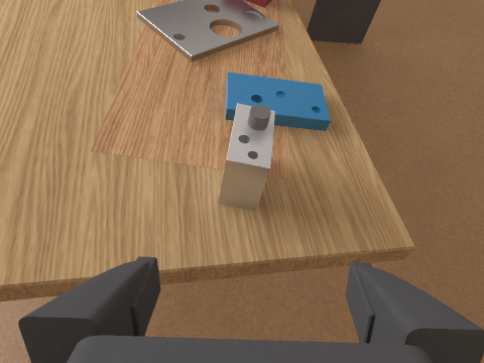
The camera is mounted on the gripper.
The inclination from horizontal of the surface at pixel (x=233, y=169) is 90 deg.
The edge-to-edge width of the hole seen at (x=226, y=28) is 0.051 m.
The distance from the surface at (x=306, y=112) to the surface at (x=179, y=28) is 0.234 m.
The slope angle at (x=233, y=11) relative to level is 0 deg.
